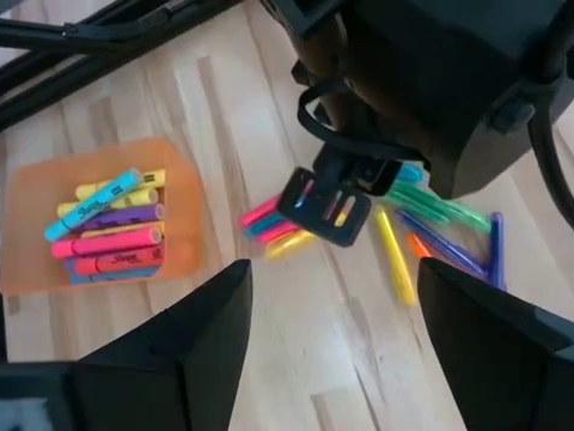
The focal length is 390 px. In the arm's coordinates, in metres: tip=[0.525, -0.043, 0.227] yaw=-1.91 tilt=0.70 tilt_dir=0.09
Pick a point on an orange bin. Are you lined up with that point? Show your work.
Orange bin: at (14, 259)
Spot straight below the gripper: (410, 305)
Gap right in the image ≈ -0.363 m
Gap up in the image ≈ 0.043 m
Image right, in the arm's axes = (cos(yaw), sin(yaw)) = (cos(-1.91), sin(-1.91)) = (-0.333, -0.943)
Image up, in the arm's axes = (-sin(yaw), cos(yaw)) = (0.943, -0.333)
Move = gap right * image right + gap up * image up = -0.363 * (-0.333, -0.943) + 0.043 * (0.943, -0.333) = (0.161, 0.328) m
Goal = tip + move = (0.525, -0.043) + (0.161, 0.328) = (0.686, 0.285) m
Distance to move = sqrt(0.161^2 + 0.328^2) = 0.365 m
Lined up (within 0.02 m)? 0.365 >= 0.02, so no
